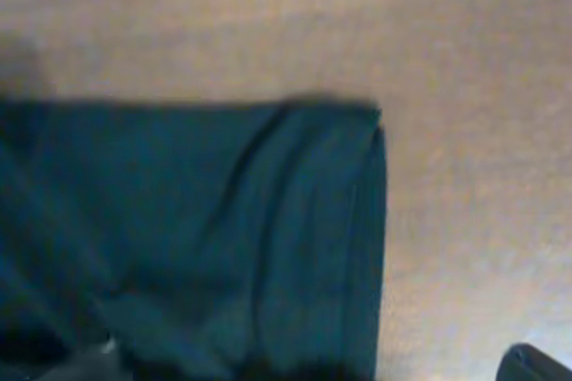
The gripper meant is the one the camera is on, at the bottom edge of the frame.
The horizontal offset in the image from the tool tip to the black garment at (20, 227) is eight inches to the left.
